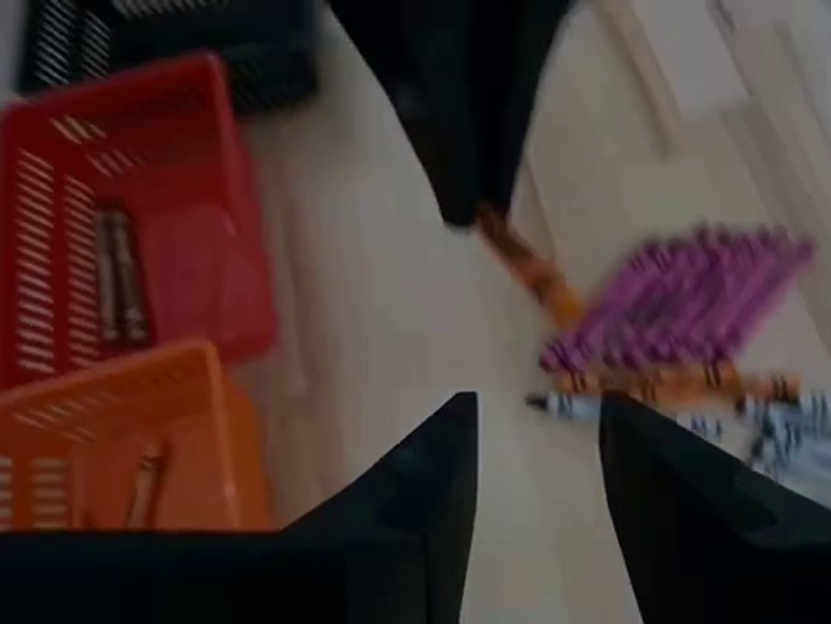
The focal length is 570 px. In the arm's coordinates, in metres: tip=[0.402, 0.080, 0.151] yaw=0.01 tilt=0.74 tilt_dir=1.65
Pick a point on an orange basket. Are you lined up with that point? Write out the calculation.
Orange basket: at (42, 448)
Where the gripper would land if lowered vertically: (532, 483)
Offset right in the image ≈ -0.220 m
Offset up in the image ≈ 0.013 m
Image right, in the arm's axes = (cos(yaw), sin(yaw)) = (cos(0.01), sin(0.01)) = (1.000, 0.010)
Image up, in the arm's axes = (-sin(yaw), cos(yaw)) = (-0.010, 1.000)
Move = offset right × image right + offset up × image up = -0.220 × (1.000, 0.010) + 0.013 × (-0.010, 1.000) = (-0.220, 0.011) m
Goal = tip + move = (0.402, 0.080) + (-0.220, 0.011) = (0.182, 0.091) m
Length of the move = √((-0.220)² + 0.011²) = 0.220 m
Lined up (within 0.02 m)? 0.220 ≥ 0.02, so no
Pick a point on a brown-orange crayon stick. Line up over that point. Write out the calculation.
Brown-orange crayon stick: at (535, 271)
Where the gripper would land if lowered vertically: (532, 483)
Offset right in the image ≈ 0.001 m
Offset up in the image ≈ 0.047 m
Image right, in the arm's axes = (cos(yaw), sin(yaw)) = (cos(0.01), sin(0.01)) = (1.000, 0.010)
Image up, in the arm's axes = (-sin(yaw), cos(yaw)) = (-0.010, 1.000)
Move = offset right × image right + offset up × image up = 0.001 × (1.000, 0.010) + 0.047 × (-0.010, 1.000) = (0.001, 0.047) m
Goal = tip + move = (0.402, 0.080) + (0.001, 0.047) = (0.403, 0.127) m
Length of the move = √(0.001² + 0.047²) = 0.047 m
Lined up to begin with (within 0.02 m)? 0.047 ≥ 0.02, so no
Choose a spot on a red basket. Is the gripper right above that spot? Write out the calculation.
Red basket: at (127, 139)
Where the gripper would land if lowered vertically: (532, 483)
Offset right in the image ≈ -0.211 m
Offset up in the image ≈ 0.174 m
Image right, in the arm's axes = (cos(yaw), sin(yaw)) = (cos(0.01), sin(0.01)) = (1.000, 0.010)
Image up, in the arm's axes = (-sin(yaw), cos(yaw)) = (-0.010, 1.000)
Move = offset right × image right + offset up × image up = -0.211 × (1.000, 0.010) + 0.174 × (-0.010, 1.000) = (-0.213, 0.172) m
Goal = tip + move = (0.402, 0.080) + (-0.213, 0.172) = (0.189, 0.252) m
Length of the move = √((-0.213)² + 0.172²) = 0.274 m
Lined up (within 0.02 m)? 0.274 ≥ 0.02, so no
